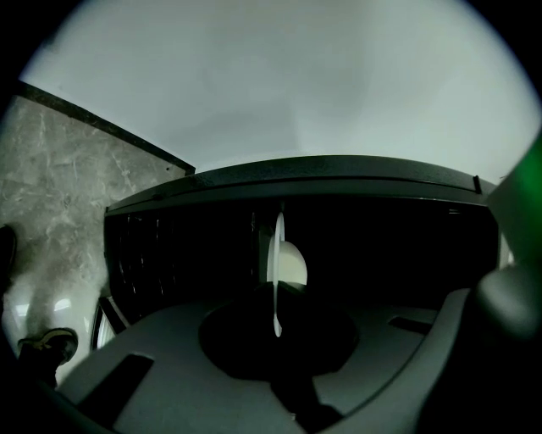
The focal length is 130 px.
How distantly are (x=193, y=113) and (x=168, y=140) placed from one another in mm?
186

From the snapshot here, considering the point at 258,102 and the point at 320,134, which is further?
the point at 320,134

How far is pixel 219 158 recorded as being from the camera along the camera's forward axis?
56.5cm

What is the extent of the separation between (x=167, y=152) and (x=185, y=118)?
0.230 m

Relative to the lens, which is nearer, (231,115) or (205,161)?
(231,115)

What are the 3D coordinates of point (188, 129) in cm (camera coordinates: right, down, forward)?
(-31.0, -32.6, 36.4)

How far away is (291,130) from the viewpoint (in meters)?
0.428

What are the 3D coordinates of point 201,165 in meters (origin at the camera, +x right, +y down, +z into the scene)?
(-0.371, -0.274, 0.595)

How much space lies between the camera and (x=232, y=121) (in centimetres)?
37.1

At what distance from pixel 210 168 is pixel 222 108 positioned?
0.338 m

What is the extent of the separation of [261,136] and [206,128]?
21.2 centimetres

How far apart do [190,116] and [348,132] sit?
58.5 centimetres

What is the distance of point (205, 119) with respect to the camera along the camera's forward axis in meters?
0.344

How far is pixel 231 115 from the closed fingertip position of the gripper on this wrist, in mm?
480

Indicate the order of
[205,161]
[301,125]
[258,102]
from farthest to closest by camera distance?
1. [205,161]
2. [301,125]
3. [258,102]

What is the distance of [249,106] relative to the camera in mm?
318

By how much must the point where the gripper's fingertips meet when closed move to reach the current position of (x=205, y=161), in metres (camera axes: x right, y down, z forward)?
(-0.346, -0.337, 0.459)

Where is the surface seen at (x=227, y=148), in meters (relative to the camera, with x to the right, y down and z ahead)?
(-0.199, -0.303, 0.505)

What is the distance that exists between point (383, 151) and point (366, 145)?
104 millimetres

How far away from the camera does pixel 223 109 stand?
1.045 feet

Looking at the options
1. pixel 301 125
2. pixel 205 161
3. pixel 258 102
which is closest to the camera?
pixel 258 102

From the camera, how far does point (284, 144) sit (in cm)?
50.6

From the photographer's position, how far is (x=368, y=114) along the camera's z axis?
309mm

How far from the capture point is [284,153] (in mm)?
559

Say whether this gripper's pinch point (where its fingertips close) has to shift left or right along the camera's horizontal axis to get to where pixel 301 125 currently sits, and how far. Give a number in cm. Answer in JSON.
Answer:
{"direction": "right", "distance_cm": 10.0}
